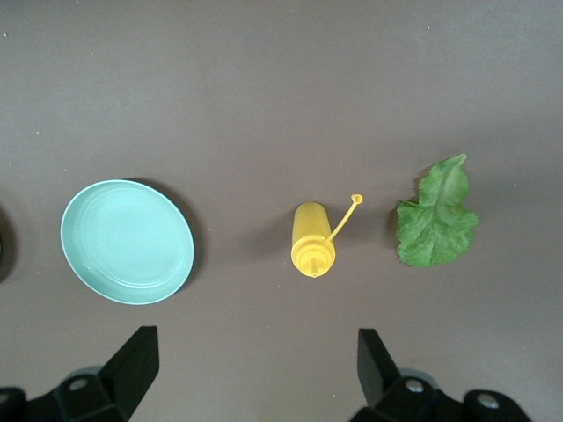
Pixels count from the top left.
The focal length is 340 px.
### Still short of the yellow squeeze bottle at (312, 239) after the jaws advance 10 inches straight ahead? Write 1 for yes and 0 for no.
0

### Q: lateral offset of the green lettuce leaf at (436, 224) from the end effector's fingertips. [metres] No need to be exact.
right by 0.23

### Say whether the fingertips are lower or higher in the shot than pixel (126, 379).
higher

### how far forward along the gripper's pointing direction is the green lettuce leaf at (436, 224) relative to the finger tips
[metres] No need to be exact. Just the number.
0.32

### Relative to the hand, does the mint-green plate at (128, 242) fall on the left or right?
left

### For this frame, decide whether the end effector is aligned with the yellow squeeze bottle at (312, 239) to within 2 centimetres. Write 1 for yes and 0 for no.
0

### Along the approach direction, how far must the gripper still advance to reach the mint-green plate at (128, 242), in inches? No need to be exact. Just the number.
14

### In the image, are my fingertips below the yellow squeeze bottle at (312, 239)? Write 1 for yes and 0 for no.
1

